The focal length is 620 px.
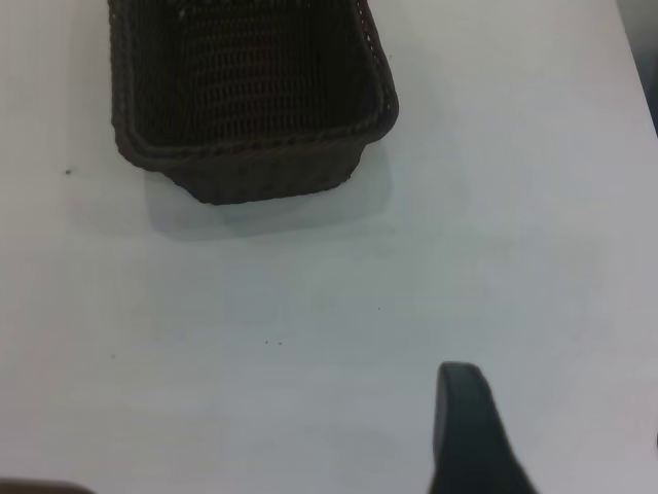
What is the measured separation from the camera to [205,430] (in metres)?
0.427

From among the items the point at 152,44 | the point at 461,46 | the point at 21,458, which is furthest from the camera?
the point at 461,46

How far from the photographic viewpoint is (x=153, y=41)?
52.1cm

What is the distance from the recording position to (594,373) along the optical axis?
18.10 inches

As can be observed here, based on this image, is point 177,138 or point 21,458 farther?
point 177,138

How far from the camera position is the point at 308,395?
0.442m

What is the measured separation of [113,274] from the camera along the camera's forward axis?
19.20 inches

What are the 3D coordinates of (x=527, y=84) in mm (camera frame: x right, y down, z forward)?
(199, -163, 614)

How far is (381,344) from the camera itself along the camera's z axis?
46.5 cm

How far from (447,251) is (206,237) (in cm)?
19.7

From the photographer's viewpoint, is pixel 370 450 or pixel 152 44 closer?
pixel 370 450

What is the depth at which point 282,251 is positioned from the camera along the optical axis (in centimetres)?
50.5

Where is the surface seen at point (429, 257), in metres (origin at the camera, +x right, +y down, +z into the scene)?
(0.086, 0.004, 0.507)

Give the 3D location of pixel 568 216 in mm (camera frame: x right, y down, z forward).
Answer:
(207, -30, 533)

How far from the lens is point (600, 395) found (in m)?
0.451

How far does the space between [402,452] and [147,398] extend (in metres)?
0.179

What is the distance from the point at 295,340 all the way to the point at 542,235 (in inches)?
8.86

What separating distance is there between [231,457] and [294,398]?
0.057 metres

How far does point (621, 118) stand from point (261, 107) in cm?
33.7

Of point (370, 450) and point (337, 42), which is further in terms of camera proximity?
point (337, 42)

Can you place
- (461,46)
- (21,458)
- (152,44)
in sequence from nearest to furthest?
(21,458), (152,44), (461,46)

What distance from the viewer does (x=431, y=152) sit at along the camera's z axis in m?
0.566

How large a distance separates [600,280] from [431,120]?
0.206 metres
